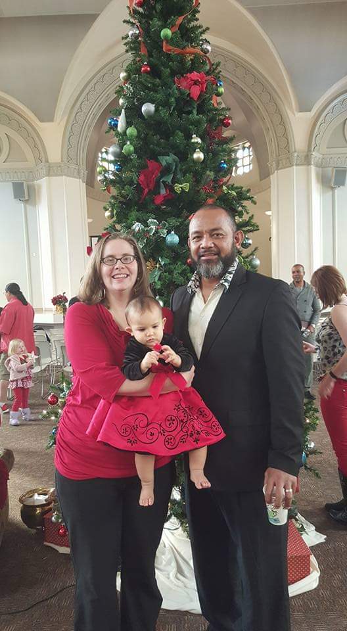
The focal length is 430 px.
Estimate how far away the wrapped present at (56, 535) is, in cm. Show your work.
Edge pixels: (50, 511), (68, 554)
Actual size ≈ 33.8 cm
Size in pixels = √((68 − 50)² + (554 − 511)²) = 47 px
Distance from the camera = focal length × actual size ÷ size in pixels = 430 × 33.8 ÷ 47 = 309.2 cm
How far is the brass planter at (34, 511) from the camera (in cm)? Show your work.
Edge pixels: (36, 488), (36, 529)
Actual size ≈ 30.9 cm
Size in pixels = 529 − 488 = 41 px
Distance from the camera = focal length × actual size ÷ size in pixels = 430 × 30.9 ÷ 41 = 324.1 cm
